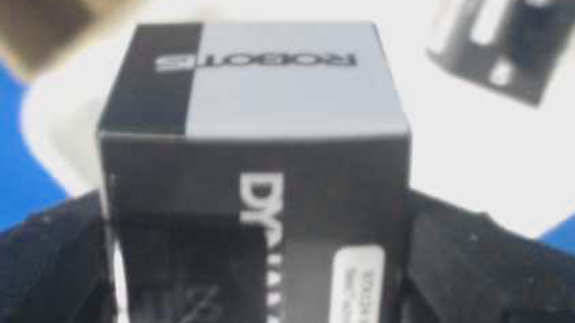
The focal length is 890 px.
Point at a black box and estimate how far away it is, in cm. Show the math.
Location: (252, 139)
Endpoints: (108, 226), (406, 226)
Size in the image = 406 - 108 = 298 px
True size: about 4.4 cm
Distance = focal length * true size / size in the image = 890 * 4.4 / 298 = 13.1 cm
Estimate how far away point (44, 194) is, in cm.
47.7
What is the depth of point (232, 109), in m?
0.129
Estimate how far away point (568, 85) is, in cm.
44.8
